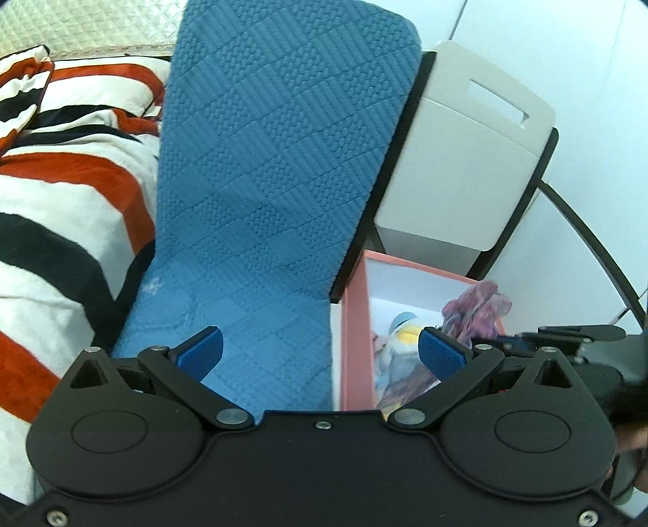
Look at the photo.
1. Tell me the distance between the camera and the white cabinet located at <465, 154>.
44.5 centimetres
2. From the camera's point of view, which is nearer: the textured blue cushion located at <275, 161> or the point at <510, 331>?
the textured blue cushion located at <275, 161>
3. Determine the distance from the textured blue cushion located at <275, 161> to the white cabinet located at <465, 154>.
31.0 centimetres
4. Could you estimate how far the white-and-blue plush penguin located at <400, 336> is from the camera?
45.6 centimetres
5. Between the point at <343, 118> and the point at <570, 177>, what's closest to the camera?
the point at <343, 118>
